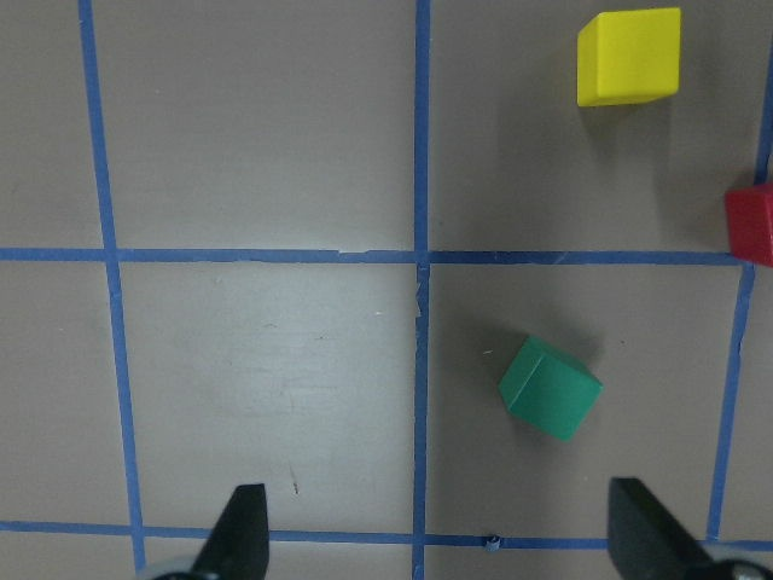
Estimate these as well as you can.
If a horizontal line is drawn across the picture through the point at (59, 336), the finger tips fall below it.
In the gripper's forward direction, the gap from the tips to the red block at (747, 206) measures 0.232 m.
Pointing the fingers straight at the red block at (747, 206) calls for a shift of 0.228 m to the right and 0.091 m up.
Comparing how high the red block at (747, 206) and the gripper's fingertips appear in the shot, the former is higher.
